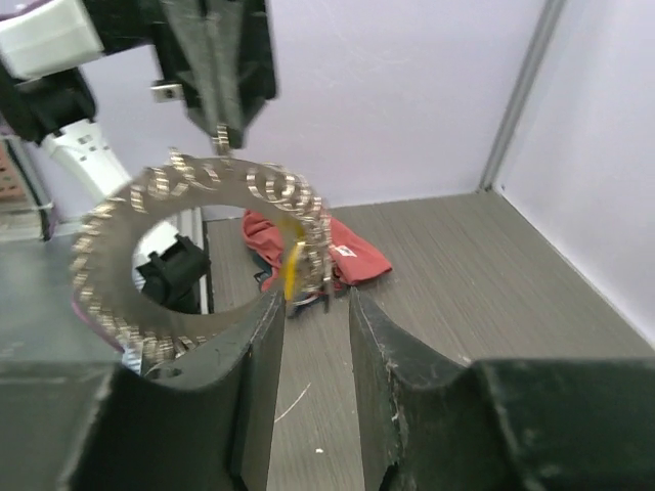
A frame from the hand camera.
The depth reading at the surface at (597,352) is 64.7 centimetres.
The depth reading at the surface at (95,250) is 18.5 centimetres.
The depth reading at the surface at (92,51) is 35.3 centimetres.
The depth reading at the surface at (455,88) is 85.5 centimetres.
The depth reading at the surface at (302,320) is 66.7 centimetres.
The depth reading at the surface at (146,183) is 18.7 centimetres.
